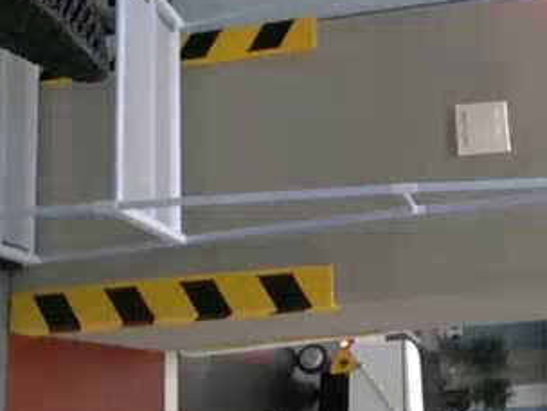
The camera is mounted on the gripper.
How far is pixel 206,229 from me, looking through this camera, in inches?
The depth of pixel 206,229 is 67.0 in.
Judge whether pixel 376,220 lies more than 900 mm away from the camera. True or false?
True.
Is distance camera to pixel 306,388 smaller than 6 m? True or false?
True.
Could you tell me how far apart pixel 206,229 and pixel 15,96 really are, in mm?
The distance from pixel 206,229 to pixel 15,96 is 562 mm.
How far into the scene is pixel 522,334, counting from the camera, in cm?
Relative to the camera, pixel 522,334 sits at a depth of 1236.7 cm.
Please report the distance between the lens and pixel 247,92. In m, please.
Relative to the camera, pixel 247,92 sits at a depth of 1.786 m.
